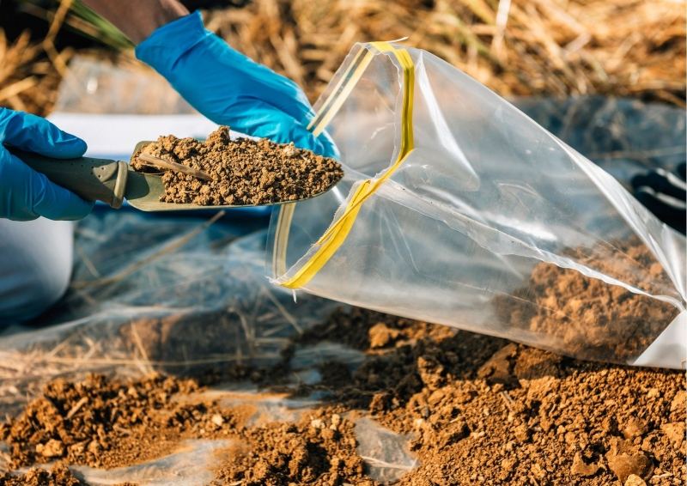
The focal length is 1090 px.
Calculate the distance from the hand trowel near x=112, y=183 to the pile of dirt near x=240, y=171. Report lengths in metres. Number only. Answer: 0.102
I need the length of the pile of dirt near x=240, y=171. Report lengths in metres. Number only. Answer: 0.170
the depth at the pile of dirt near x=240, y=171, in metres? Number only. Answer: 0.883
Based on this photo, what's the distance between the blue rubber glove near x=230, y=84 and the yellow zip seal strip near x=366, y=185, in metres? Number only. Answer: 0.207
